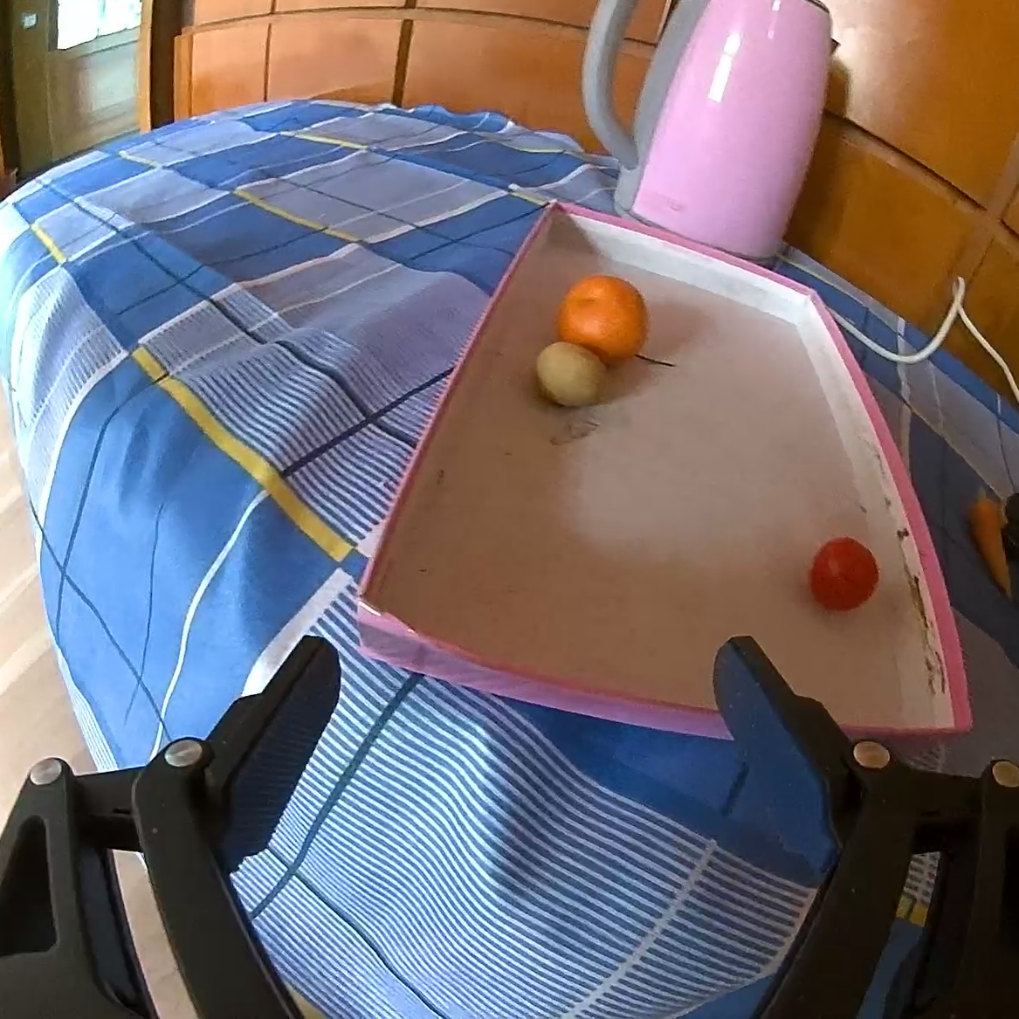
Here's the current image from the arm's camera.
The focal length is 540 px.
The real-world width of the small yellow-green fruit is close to three centimetres.
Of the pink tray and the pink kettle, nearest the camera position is the pink tray.
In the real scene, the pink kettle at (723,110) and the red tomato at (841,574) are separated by thirty-two centimetres, point to point.
